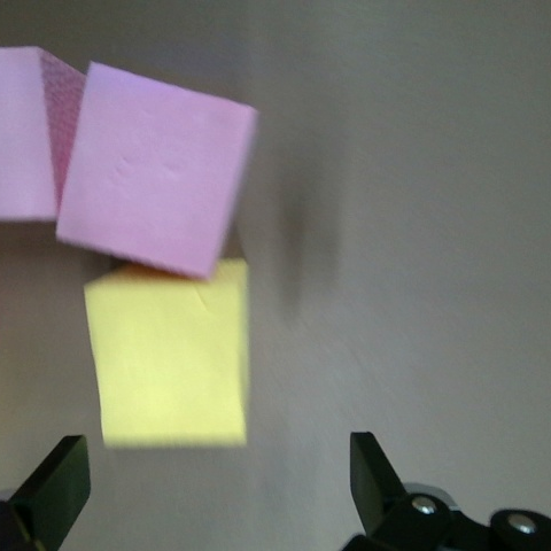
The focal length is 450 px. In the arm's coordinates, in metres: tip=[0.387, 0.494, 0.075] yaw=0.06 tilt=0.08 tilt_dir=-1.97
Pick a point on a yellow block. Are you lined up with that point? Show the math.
Yellow block: pixel (169, 333)
Spot straight below the gripper: (222, 428)
Offset right in the image ≈ -0.019 m
Offset up in the image ≈ 0.039 m
Image right, in the arm's axes = (cos(yaw), sin(yaw)) = (cos(0.06), sin(0.06)) = (0.998, 0.060)
Image up, in the arm's axes = (-sin(yaw), cos(yaw)) = (-0.060, 0.998)
Move = offset right · image right + offset up · image up = -0.019 · (0.998, 0.060) + 0.039 · (-0.060, 0.998) = (-0.021, 0.038) m
Target = tip + move = (0.387, 0.494) + (-0.021, 0.038) = (0.366, 0.532) m
Distance to move = √((-0.021)² + 0.038²) = 0.043 m
Lined up (within 0.02 m)? 0.043 ≥ 0.02, so no
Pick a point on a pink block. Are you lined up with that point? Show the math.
Pink block: pixel (161, 149)
Spot straight below the gripper: (222, 428)
Offset right in the image ≈ -0.020 m
Offset up in the image ≈ 0.104 m
Image right, in the arm's axes = (cos(yaw), sin(yaw)) = (cos(0.06), sin(0.06)) = (0.998, 0.060)
Image up, in the arm's axes = (-sin(yaw), cos(yaw)) = (-0.060, 0.998)
Move = offset right · image right + offset up · image up = -0.020 · (0.998, 0.060) + 0.104 · (-0.060, 0.998) = (-0.026, 0.103) m
Target = tip + move = (0.387, 0.494) + (-0.026, 0.103) = (0.361, 0.597) m
Distance to move = √((-0.026)² + 0.103²) = 0.106 m
Lined up (within 0.02 m)? 0.106 ≥ 0.02, so no
